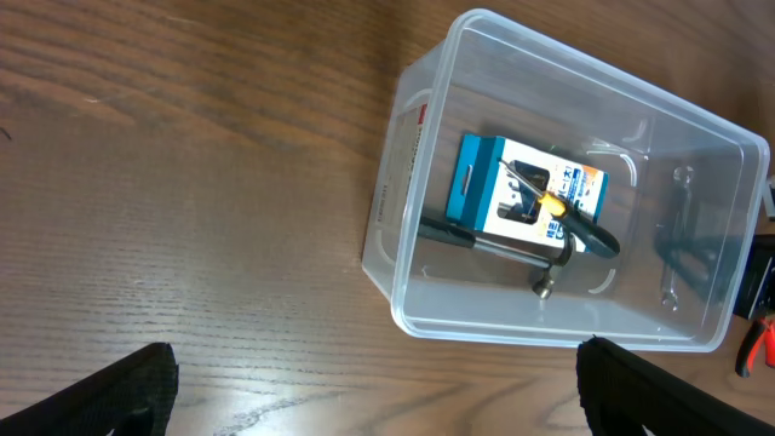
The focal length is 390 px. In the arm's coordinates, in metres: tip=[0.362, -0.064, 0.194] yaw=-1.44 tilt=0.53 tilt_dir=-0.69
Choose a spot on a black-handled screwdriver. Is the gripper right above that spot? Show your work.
Black-handled screwdriver: pixel (598, 240)
Where the gripper would land: (277, 237)
Gap right in the image ≈ 0.262 m
Gap up in the image ≈ -0.008 m
Image right, in the arm's axes = (cos(yaw), sin(yaw)) = (cos(-1.44), sin(-1.44)) = (0.130, -0.991)
Image up, in the arm's axes = (-sin(yaw), cos(yaw)) = (0.991, 0.130)
Move = gap right × image right + gap up × image up = 0.262 × (0.130, -0.991) + (-0.008) × (0.991, 0.130) = (0.026, -0.261) m
Target = tip + move = (0.362, -0.064) + (0.026, -0.261) = (0.388, -0.325) m
Length of the move = √(0.026² + (-0.261)²) = 0.262 m
Lined up (within 0.02 m)? 0.262 ≥ 0.02, so no
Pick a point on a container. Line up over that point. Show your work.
Container: pixel (501, 82)
Where the gripper would land: (277, 237)
Gap right in the image ≈ 0.173 m
Gap up in the image ≈ 0.120 m
Image right, in the arm's axes = (cos(yaw), sin(yaw)) = (cos(-1.44), sin(-1.44)) = (0.130, -0.991)
Image up, in the arm's axes = (-sin(yaw), cos(yaw)) = (0.991, 0.130)
Move = gap right × image right + gap up × image up = 0.173 × (0.130, -0.991) + 0.120 × (0.991, 0.130) = (0.141, -0.156) m
Target = tip + move = (0.362, -0.064) + (0.141, -0.156) = (0.503, -0.220) m
Length of the move = √(0.141² + (-0.156)²) = 0.210 m
Lined up before the move (within 0.02 m)? 0.210 ≥ 0.02, so no
